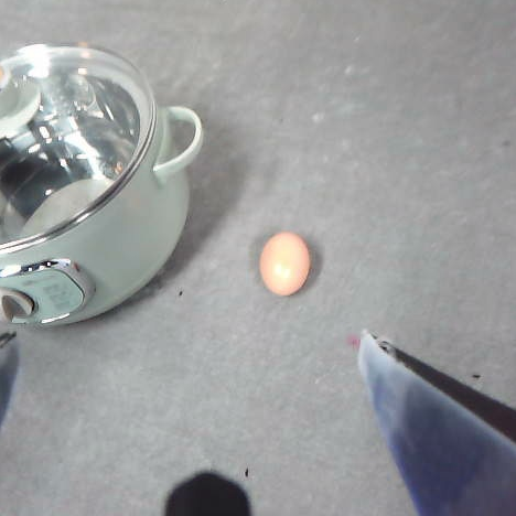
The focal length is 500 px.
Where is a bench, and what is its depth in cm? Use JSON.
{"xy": [368, 119], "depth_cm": 52.9}
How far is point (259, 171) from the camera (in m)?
0.521
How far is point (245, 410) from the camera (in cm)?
39.1
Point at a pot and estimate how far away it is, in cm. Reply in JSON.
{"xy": [88, 245], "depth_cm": 37.2}
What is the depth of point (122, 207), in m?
0.378
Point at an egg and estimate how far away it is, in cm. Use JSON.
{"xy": [283, 264], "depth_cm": 41.5}
